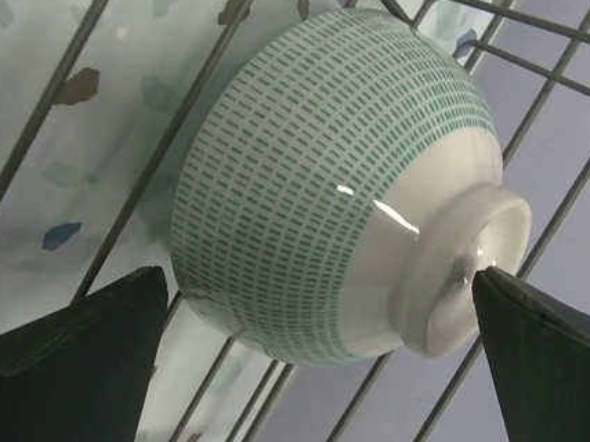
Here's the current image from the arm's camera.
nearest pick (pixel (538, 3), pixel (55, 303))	pixel (55, 303)
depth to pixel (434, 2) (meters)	0.21
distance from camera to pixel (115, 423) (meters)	0.12
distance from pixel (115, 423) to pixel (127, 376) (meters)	0.01
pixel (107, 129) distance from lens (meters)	0.14
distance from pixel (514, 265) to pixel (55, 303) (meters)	0.13
